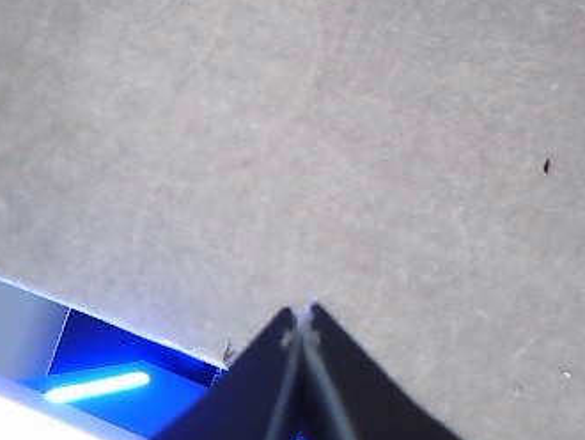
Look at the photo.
Give me the range from the camera to the surface at x=7, y=275.

The camera is 0.394 m from the surface at x=7, y=275.

What is the depth value of the surface at x=249, y=116?

The camera is 0.367 m from the surface at x=249, y=116.

Is distance camera to the surface at x=66, y=119 smaller than 0.57 m? Reply YES or NO.

YES

distance camera the surface at x=185, y=11

It's roughly 0.373 m from the lens.

Tell me which of the surface at x=371, y=378 and the surface at x=227, y=337 sits nearer to the lens.

Should be the surface at x=371, y=378.

0.21 m — is the surface at x=243, y=25 closer than that to the camera? Reply YES or NO.

NO

How far would I have to move to get from the surface at x=243, y=25 to the surface at x=371, y=378 in a straight line?

Looks like 0.286 m.

I'd like to know the distance between the surface at x=7, y=275 and the surface at x=66, y=119.

roughly 0.081 m

